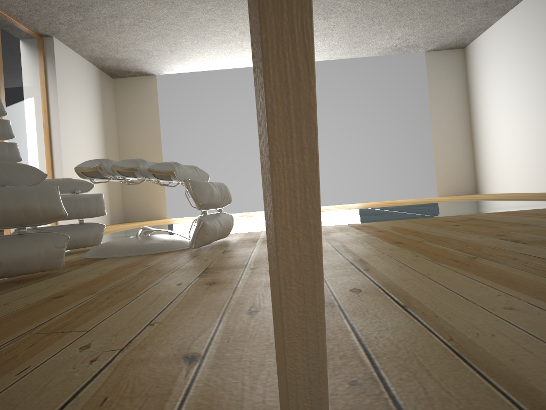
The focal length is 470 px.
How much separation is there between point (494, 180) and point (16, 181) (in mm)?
7058

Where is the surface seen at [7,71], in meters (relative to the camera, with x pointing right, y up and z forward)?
(-2.87, 1.29, 5.11)

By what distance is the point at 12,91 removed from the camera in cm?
518

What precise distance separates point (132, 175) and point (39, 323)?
1.25 metres

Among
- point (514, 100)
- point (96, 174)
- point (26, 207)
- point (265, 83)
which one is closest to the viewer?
point (265, 83)

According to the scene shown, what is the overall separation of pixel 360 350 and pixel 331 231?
6.21ft

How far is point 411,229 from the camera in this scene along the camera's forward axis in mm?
2175

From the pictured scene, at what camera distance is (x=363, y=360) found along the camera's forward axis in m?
0.54

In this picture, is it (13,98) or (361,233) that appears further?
(13,98)

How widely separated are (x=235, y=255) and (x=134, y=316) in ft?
2.77

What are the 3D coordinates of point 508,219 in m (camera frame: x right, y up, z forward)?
(1.14, -0.14, 2.30)

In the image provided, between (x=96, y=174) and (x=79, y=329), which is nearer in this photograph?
(x=79, y=329)

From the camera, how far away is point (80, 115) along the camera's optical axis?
6.58 metres

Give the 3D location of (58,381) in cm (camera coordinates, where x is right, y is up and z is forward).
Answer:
(-25, -22, 55)

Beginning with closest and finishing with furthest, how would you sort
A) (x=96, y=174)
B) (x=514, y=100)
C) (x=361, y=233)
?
(x=96, y=174) → (x=361, y=233) → (x=514, y=100)

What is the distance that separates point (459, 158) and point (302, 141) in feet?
27.1

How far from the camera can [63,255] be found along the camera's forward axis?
5.22 feet

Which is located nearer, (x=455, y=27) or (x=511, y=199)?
(x=511, y=199)

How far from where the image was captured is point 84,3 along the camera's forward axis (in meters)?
5.08

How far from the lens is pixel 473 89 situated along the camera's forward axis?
7690 mm

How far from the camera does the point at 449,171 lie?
7.91 m

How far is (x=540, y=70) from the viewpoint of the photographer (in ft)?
18.8

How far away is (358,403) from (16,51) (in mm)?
5996
